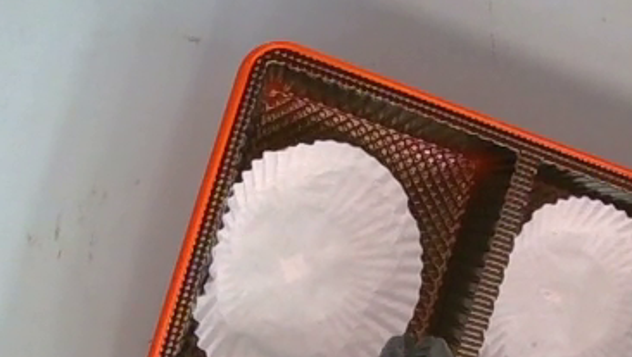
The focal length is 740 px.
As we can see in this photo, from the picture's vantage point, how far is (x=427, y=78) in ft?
1.018

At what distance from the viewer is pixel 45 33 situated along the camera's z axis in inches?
11.62

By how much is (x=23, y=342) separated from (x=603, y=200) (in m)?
0.237

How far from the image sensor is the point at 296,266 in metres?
0.291

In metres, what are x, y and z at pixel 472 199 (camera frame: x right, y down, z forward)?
(0.065, 0.008, 0.301)

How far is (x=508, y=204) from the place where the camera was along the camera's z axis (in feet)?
0.893

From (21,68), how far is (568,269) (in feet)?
0.746

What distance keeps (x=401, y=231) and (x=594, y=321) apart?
0.315 ft

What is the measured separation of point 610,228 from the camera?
0.302 m

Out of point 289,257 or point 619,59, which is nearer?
point 289,257

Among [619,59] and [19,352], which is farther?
[619,59]

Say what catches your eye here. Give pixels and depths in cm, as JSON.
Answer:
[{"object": "orange box", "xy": [206, 218], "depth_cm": 26.4}]

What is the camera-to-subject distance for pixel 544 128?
1.036 ft

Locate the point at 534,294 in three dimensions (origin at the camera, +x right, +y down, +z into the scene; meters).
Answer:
(0.093, 0.049, 0.304)

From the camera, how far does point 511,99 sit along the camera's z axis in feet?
1.030

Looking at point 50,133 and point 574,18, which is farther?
point 574,18

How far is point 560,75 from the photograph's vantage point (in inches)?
12.48
